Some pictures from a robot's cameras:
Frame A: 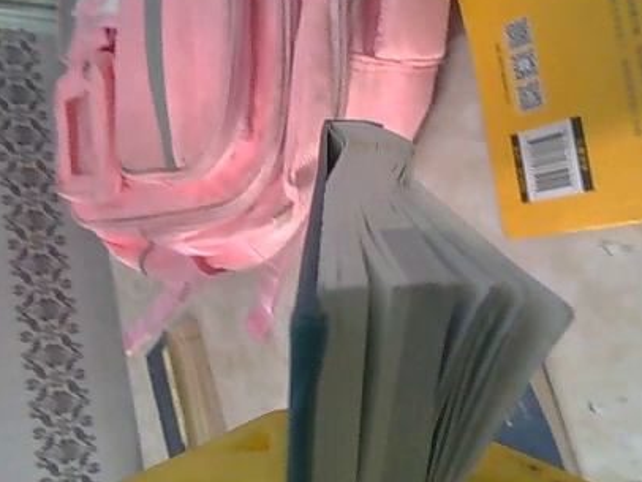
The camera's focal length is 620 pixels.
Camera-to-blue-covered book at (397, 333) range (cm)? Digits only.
5.1

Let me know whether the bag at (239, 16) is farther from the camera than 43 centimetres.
no

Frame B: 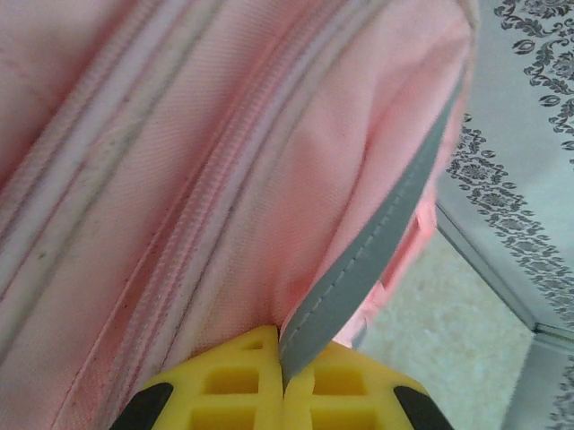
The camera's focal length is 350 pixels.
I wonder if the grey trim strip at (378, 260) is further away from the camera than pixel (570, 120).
no

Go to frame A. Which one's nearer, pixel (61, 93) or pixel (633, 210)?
pixel (633, 210)

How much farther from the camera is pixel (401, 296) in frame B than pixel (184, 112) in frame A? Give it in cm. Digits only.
11.9

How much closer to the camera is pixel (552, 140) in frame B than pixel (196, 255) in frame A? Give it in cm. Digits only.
9.9

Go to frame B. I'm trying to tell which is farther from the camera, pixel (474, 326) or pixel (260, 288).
pixel (474, 326)

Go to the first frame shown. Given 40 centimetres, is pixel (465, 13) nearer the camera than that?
yes

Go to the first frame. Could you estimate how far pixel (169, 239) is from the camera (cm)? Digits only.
42.0

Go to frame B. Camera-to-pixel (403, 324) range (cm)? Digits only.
48.5

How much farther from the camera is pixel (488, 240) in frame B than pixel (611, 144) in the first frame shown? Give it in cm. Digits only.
29.5

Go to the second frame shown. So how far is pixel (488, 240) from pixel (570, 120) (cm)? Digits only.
28.4

